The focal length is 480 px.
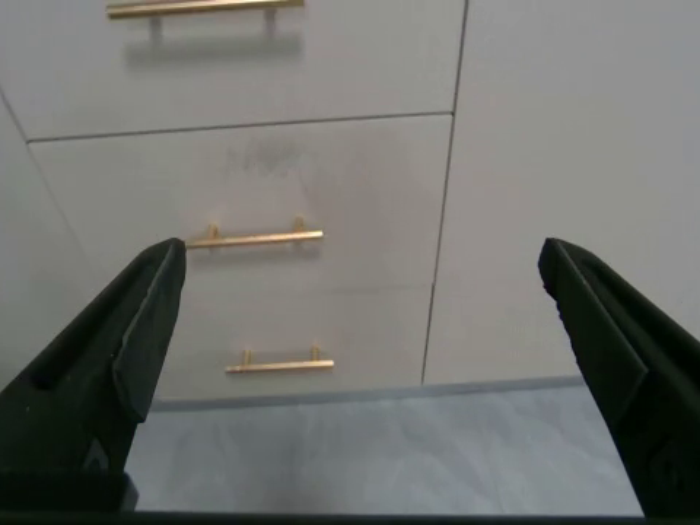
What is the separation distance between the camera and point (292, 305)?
1.930 feet

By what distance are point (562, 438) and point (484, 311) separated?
302 millimetres

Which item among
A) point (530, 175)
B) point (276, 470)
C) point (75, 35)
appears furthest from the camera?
point (276, 470)

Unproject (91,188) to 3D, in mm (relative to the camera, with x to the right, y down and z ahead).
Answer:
(-252, -71, 451)

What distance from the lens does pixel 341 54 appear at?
386 millimetres

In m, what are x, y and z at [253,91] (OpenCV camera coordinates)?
(-0.083, -0.145, 0.401)

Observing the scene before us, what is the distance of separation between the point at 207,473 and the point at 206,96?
59.8 centimetres

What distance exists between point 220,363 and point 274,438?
191mm

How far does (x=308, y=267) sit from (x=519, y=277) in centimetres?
25.7

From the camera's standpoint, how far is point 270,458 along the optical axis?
756mm

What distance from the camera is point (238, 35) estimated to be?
369 mm

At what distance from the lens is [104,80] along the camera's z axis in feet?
1.258

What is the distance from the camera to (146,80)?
1.268ft

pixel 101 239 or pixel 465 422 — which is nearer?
pixel 101 239

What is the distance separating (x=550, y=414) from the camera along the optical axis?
0.791 meters

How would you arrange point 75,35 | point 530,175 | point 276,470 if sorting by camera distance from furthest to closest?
point 276,470, point 530,175, point 75,35

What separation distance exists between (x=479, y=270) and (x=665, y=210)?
0.207 metres

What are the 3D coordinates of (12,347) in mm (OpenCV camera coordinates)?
(-458, 116, 624)

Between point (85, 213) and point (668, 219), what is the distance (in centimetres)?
62.6

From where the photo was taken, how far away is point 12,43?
1.167ft

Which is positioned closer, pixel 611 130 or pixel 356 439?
pixel 611 130

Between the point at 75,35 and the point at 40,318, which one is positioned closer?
the point at 75,35

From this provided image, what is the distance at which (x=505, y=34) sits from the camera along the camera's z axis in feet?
1.270
